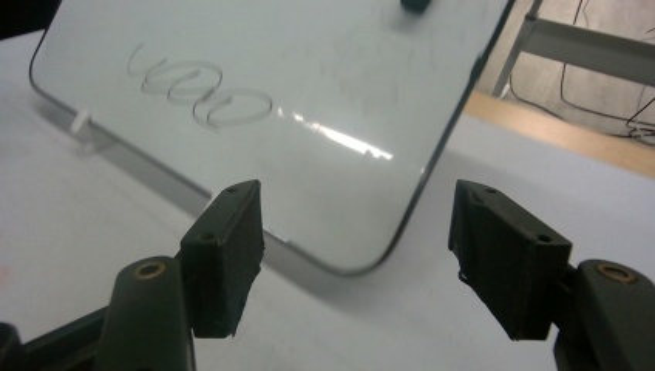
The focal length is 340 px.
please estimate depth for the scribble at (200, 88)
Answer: About 25.6 centimeters
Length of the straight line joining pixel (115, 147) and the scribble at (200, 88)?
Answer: About 12.5 centimeters
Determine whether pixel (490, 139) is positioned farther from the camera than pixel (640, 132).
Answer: No
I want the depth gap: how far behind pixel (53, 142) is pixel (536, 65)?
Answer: About 165.1 centimeters
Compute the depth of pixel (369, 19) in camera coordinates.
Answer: About 21.7 centimeters
